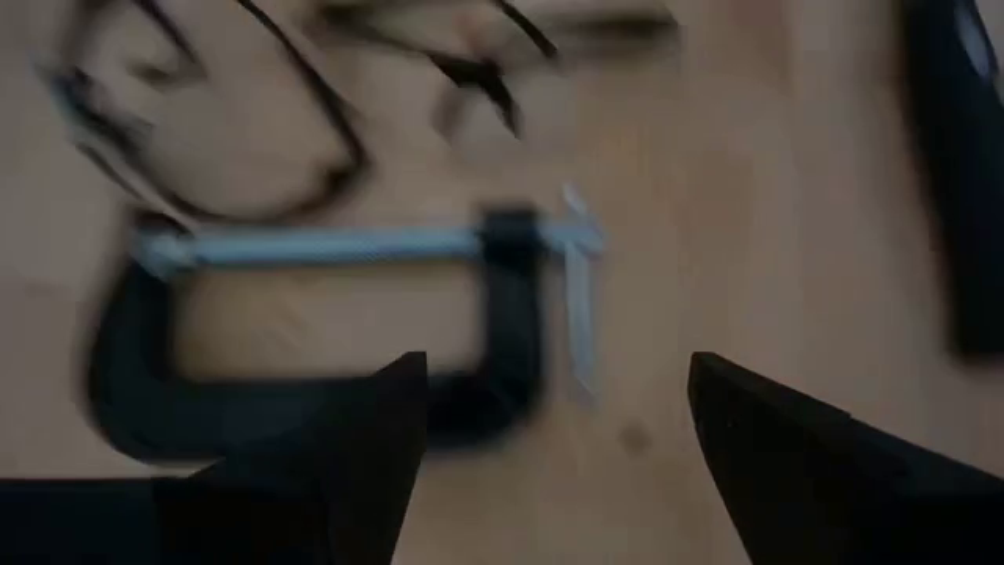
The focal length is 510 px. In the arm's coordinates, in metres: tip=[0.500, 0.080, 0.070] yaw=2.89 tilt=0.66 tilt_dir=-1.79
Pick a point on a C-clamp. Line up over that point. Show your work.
C-clamp: at (316, 331)
Spot straight below the gripper: (541, 397)
Error right in the picture: about -0.079 m
Error up in the picture: about 0.022 m
Picture right, in the arm's axes = (cos(yaw), sin(yaw)) = (cos(2.89), sin(2.89)) = (-0.969, 0.249)
Picture up, in the arm's axes = (-sin(yaw), cos(yaw)) = (-0.249, -0.969)
Move = error right * picture right + error up * picture up = -0.079 * (-0.969, 0.249) + 0.022 * (-0.249, -0.969) = (0.071, -0.041) m
New position = tip + move = (0.500, 0.080) + (0.071, -0.041) = (0.571, 0.039) m
Length of the move = sqrt(0.071^2 + (-0.041)^2) = 0.082 m
Lined up already (within 0.02 m)? 0.082 >= 0.02, so no
